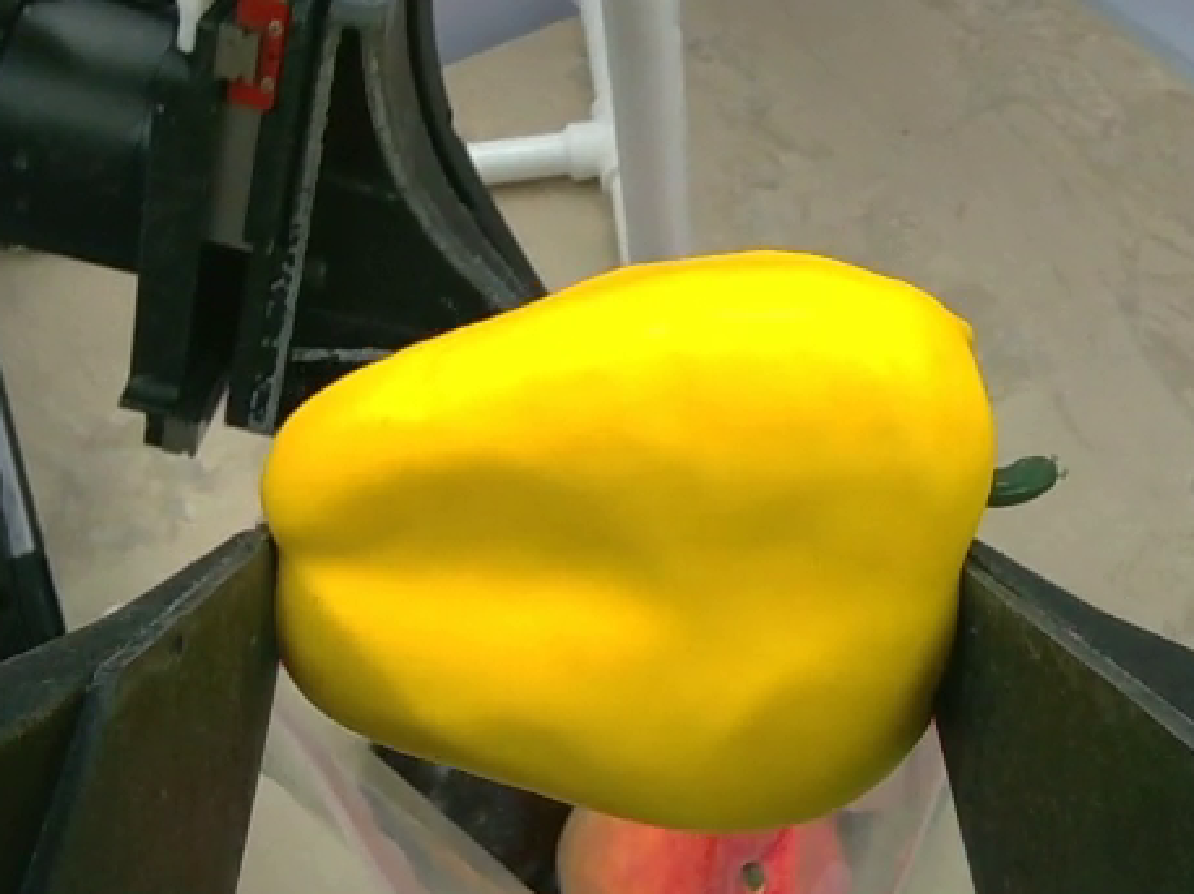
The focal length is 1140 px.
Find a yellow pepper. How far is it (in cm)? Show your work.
Location: (629, 504)
Edges: (288, 423), (956, 599)
Size in the image = √((956 − 288)² + (599 − 423)²) = 691 px
Real size ≈ 7.5 cm
Distance from the camera = focal length × real size ÷ size in the image = 1140 × 7.5 ÷ 691 = 12.4 cm
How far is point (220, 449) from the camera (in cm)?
57.9
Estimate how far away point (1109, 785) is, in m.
0.083
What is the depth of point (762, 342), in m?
0.115
